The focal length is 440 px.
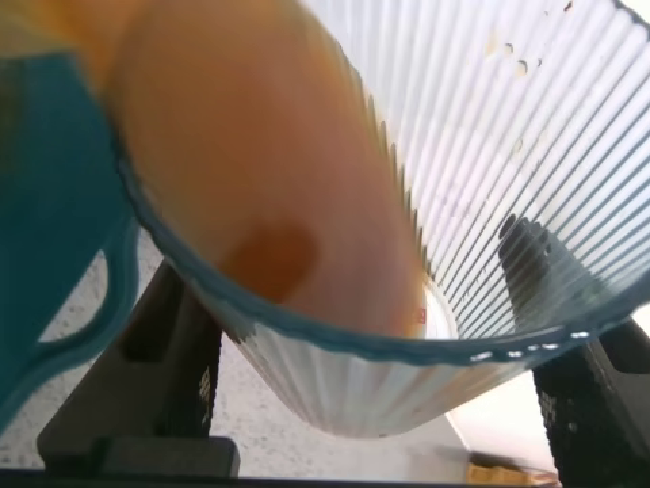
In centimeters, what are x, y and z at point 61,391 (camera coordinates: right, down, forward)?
(-12.6, 7.0, 21.0)

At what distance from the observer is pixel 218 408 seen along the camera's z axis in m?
0.305

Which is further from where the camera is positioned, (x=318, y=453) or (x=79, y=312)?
(x=318, y=453)

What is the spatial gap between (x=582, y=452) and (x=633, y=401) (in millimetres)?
16

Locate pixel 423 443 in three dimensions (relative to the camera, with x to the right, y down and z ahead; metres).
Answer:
(0.169, 0.344, 0.747)

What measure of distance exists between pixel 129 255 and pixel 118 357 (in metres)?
0.082

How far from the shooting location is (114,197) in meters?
0.159

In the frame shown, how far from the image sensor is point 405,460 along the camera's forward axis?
0.660 meters

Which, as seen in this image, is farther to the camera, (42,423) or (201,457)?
(42,423)

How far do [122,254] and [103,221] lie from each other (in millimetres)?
14

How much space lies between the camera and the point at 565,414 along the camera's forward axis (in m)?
0.086

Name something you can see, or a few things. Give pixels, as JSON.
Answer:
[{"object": "cup", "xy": [499, 176]}]

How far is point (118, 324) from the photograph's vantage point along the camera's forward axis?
0.147 meters

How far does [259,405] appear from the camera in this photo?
34.5 cm

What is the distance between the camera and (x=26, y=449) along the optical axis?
19.5 cm

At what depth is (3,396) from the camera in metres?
0.120

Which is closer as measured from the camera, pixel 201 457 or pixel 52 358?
pixel 201 457
